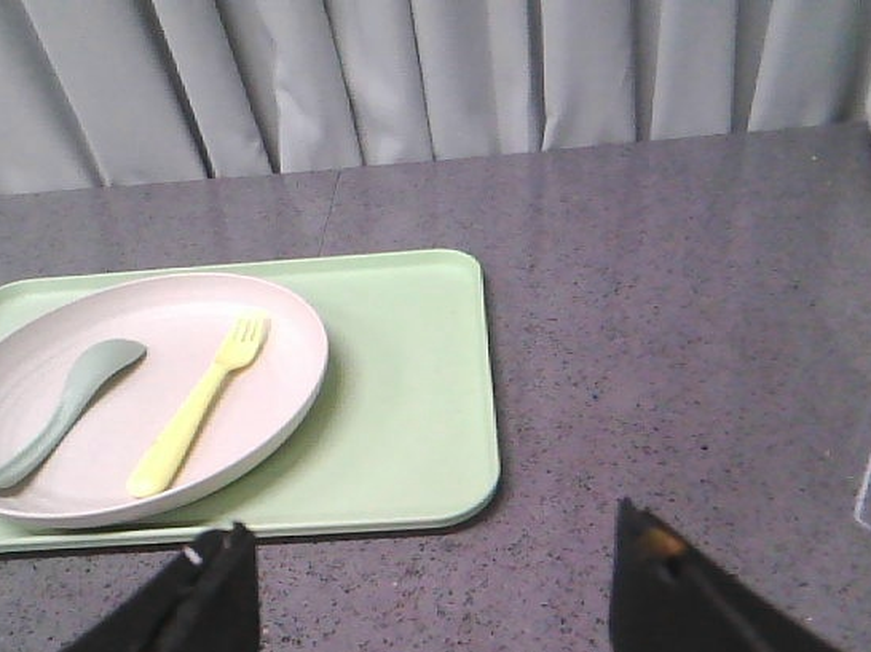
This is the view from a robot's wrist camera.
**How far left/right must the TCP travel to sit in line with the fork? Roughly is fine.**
Left: 146 mm

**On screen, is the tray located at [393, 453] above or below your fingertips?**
Above

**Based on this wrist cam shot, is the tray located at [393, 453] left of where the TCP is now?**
Yes

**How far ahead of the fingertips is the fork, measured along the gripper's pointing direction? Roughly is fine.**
283 mm

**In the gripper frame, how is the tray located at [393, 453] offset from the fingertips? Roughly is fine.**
Left: 17 mm / down: 125 mm / forward: 286 mm

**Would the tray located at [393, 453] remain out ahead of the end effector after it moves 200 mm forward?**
Yes

